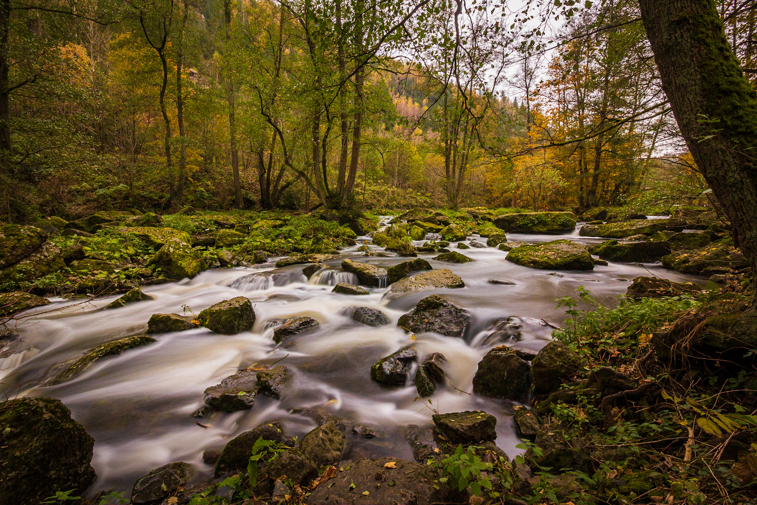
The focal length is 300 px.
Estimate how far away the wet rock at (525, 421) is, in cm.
303.7
